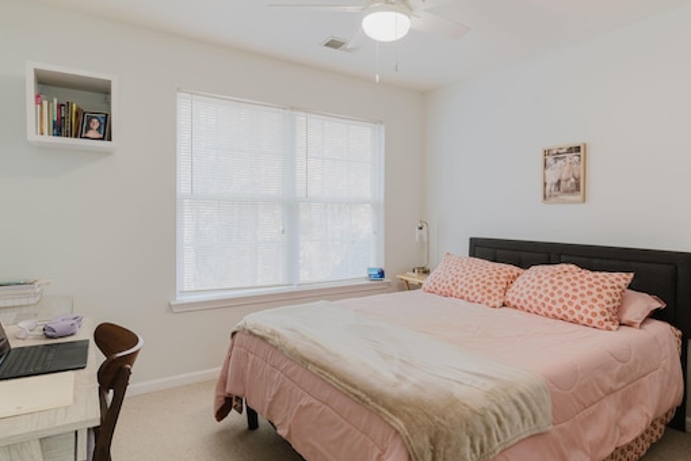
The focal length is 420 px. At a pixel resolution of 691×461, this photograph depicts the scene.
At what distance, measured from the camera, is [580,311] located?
2356mm

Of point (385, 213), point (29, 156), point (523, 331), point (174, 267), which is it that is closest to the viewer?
point (523, 331)

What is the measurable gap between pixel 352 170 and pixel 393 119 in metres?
0.68

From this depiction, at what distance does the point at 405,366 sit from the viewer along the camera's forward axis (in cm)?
170

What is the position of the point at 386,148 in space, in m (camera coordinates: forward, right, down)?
(4.19, 0.42, -0.83)

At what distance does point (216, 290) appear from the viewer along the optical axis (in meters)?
3.45

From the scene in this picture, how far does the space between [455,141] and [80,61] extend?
308 centimetres

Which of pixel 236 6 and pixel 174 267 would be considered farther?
pixel 174 267

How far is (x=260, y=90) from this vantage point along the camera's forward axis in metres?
3.48

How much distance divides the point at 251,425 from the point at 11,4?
116 inches

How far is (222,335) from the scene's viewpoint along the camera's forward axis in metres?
3.40

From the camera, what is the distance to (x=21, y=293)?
242cm

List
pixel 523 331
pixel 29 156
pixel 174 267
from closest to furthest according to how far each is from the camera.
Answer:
pixel 523 331 < pixel 29 156 < pixel 174 267

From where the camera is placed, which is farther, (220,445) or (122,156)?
(122,156)

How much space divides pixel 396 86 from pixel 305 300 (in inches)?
90.1

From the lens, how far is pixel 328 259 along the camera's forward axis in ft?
13.1

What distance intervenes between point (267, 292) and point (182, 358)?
807mm

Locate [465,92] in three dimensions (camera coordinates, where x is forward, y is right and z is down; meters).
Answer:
(3.91, 1.14, -1.30)

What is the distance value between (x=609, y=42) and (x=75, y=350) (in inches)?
139

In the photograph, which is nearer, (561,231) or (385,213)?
(561,231)

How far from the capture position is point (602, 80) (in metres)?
2.86

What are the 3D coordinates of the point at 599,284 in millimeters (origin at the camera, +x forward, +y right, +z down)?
(2409, 1500, 314)

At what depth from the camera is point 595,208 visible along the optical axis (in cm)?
293
